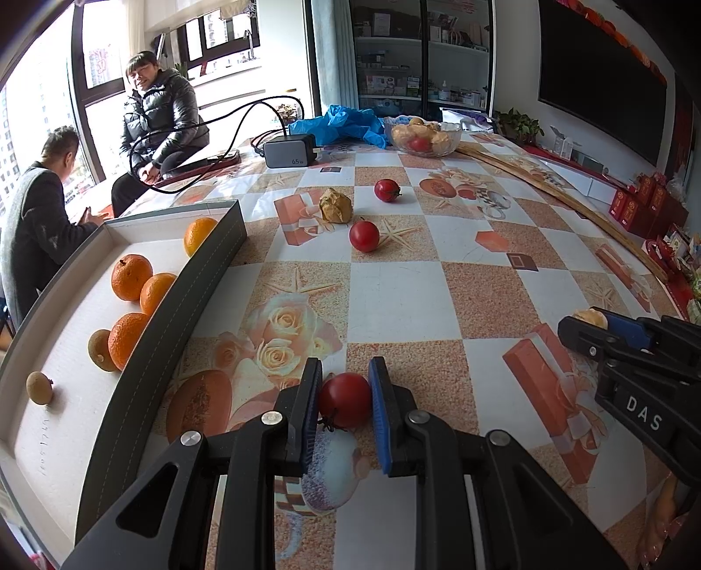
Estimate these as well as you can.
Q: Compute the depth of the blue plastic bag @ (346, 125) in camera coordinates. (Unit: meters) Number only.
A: 0.384
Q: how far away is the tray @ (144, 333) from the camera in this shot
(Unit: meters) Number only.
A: 0.109
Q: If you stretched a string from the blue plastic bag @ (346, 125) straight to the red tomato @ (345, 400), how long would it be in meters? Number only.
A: 0.435
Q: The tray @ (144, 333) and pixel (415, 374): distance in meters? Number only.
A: 0.140
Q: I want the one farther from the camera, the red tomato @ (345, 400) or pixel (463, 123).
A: pixel (463, 123)
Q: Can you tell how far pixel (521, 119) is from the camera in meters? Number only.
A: 1.290
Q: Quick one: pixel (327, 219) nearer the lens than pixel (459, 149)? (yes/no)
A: Yes
